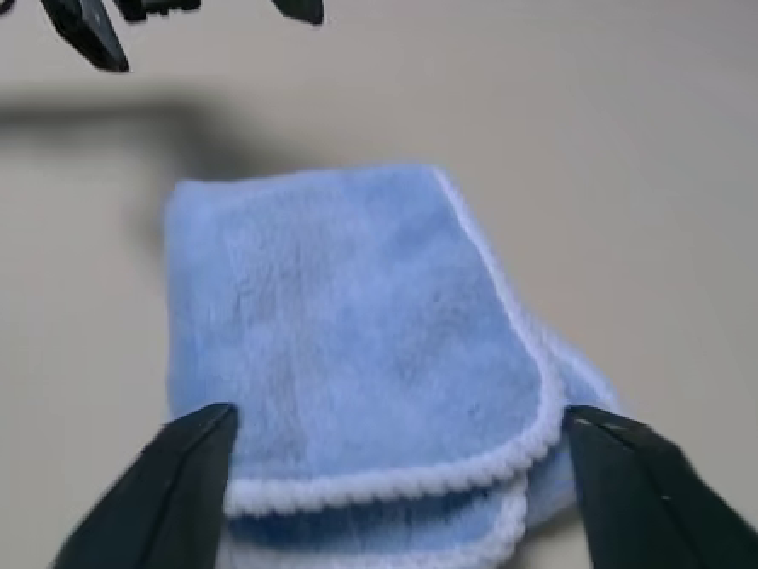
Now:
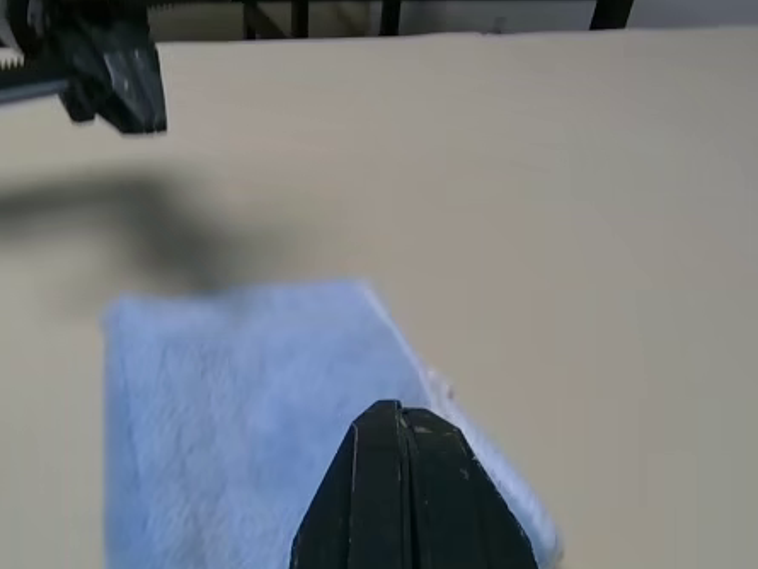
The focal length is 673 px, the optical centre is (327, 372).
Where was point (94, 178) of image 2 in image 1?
[138, 93]
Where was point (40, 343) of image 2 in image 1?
[96, 245]
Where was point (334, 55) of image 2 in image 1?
out of view
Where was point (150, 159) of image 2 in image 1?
[193, 79]
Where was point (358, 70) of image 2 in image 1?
[395, 6]
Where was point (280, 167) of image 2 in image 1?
[322, 94]
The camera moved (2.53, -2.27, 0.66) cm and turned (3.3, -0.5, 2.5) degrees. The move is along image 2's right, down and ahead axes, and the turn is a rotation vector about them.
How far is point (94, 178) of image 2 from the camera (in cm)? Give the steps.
Match in image 1: (138, 93)
Lens distortion: small
Without the rotation = (138, 93) rotated by (-3.3, 0.5, -2.5) degrees = (137, 146)
Disparity in x = 137 - 94 = 43 px
Pixels from centre = 137 - 327 = -190 px
Depth = (focal length * move right - pixels from centre * move ahead) / disparity = (673 * 2.53 - (-190) * 0.66) / 43 = (1702.69 - (-125.4)) / 43 = 1828.09 / 43 = 42.5 cm
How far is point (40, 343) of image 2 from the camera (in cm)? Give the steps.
Match in image 1: (96, 245)
Lens distortion: small
Without the rotation = (96, 245) rotated by (-3.3, 0.5, -2.5) degrees = (100, 295)
Disparity in x = 100 - 40 = 60 px
Pixels from centre = 100 - 327 = -227 px
Depth = (focal length * move right - pixels from centre * move ahead) / disparity = (673 * 2.53 - (-227) * 0.66) / 60 = (1702.69 - (-149.82)) / 60 = 1852.51 / 60 = 30.9 cm
